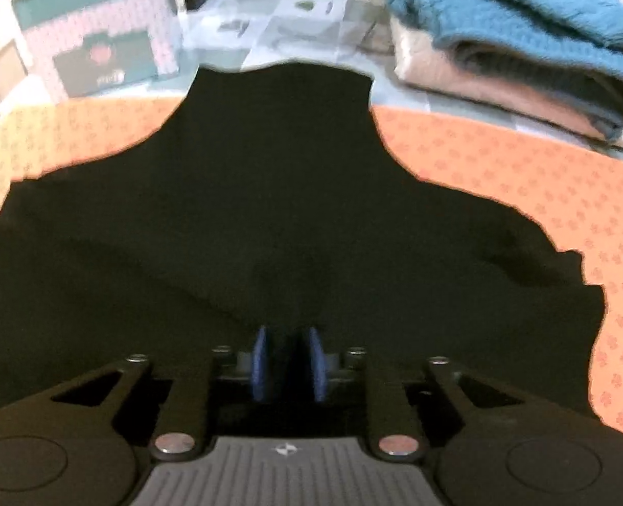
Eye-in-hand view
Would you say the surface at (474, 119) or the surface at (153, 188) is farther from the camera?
The surface at (474, 119).

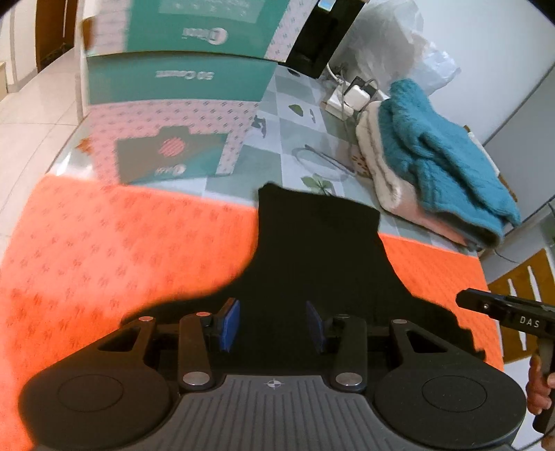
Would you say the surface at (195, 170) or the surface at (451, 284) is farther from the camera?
The surface at (451, 284).

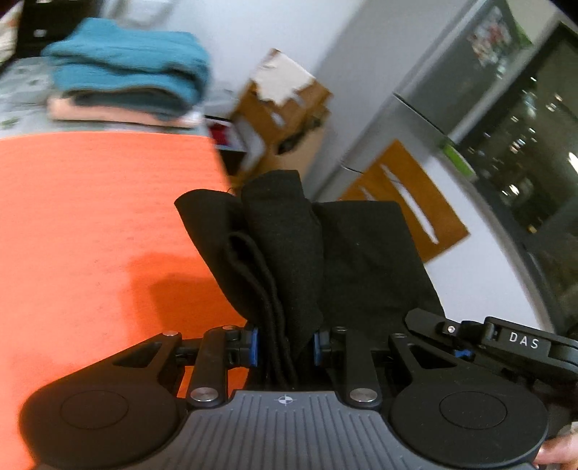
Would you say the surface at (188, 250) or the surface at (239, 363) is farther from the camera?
The surface at (188, 250).

